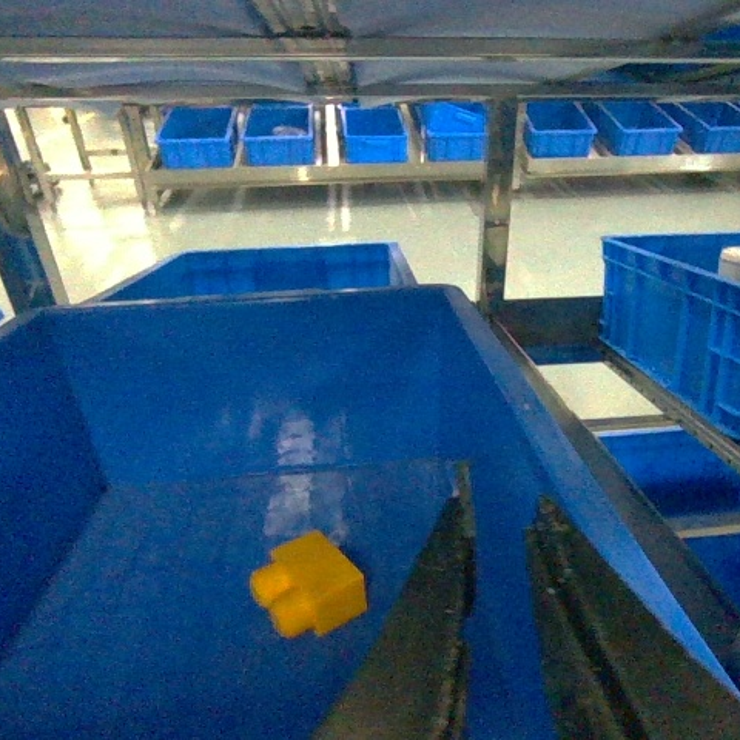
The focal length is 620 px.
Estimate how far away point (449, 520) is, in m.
0.09
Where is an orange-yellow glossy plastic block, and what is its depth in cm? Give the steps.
Position in the image: (312, 589)
Opposite edges: (285, 544), (332, 629)
Span in the image = sqrt((332 - 285)^2 + (629 - 544)^2) = 97 px
Actual span: about 6.5 cm
Distance from the camera = focal length * actual span / span in the image = 620 * 6.5 / 97 = 41.5 cm
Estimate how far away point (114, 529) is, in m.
0.50
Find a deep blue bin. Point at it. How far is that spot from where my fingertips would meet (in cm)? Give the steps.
Where the fingertips would meet: pixel (496, 523), depth: about 10.0 cm
Deep blue bin: pixel (346, 265), depth: about 90.7 cm
Forward = object depth - fingertip depth = 90.7 - 10.0 = 80.7 cm
Right of the fingertips: about -14.9 cm
Down from the fingertips: about -19.4 cm
Distance = sqrt(forward^2 + right^2 + down^2) = sqrt(80.7^2 + (-14.9)^2 + (-19.4)^2) = 84.3 cm
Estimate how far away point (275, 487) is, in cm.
53.9
